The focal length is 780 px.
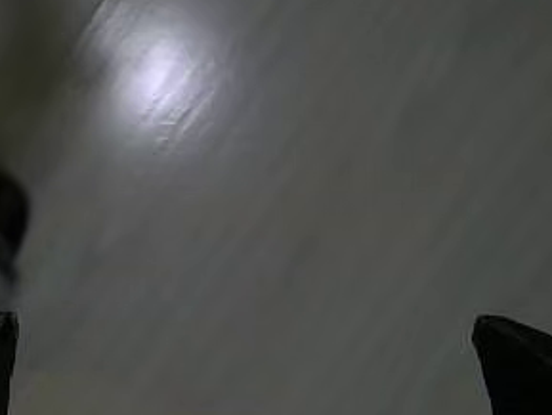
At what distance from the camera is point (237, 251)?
2.017 ft

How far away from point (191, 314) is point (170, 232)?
0.227 ft

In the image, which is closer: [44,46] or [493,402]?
[493,402]

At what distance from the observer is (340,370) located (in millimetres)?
648

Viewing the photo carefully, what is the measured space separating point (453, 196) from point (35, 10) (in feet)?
1.162

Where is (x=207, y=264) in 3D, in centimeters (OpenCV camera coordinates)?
(-5.5, 4.5, 61.1)

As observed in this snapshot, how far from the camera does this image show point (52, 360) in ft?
1.955

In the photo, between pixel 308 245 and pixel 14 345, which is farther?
pixel 308 245

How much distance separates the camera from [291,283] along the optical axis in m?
0.628

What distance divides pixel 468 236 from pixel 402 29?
175 mm

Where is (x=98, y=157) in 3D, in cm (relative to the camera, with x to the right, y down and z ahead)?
(-13.5, -3.8, 57.9)

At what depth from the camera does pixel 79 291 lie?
0.594 meters

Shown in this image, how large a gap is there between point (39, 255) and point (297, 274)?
0.204 m

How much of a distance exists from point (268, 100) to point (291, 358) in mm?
209

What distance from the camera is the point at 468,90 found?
2.063ft

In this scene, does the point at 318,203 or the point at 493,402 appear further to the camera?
the point at 318,203

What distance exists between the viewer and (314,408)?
0.647 metres

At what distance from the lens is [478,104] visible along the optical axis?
24.92 inches

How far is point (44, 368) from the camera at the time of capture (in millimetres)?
596

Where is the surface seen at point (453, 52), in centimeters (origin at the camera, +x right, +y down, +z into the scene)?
(13.3, -11.8, 61.8)

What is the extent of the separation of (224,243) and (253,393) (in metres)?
0.128
